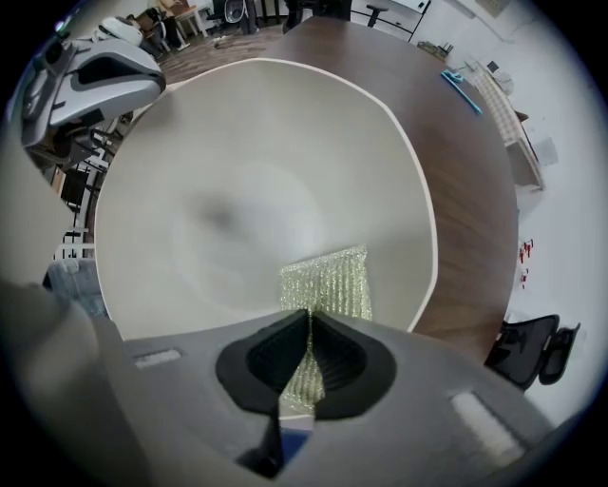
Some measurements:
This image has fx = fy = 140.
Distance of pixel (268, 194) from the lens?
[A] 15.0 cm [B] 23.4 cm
A
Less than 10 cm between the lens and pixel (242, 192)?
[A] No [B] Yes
A
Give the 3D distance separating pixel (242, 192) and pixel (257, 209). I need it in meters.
0.028 m.
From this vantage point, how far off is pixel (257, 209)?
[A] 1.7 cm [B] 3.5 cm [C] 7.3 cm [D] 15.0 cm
D
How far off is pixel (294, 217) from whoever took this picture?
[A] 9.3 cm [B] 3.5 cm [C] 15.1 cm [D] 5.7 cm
C
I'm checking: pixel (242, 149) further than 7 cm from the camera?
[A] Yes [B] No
A
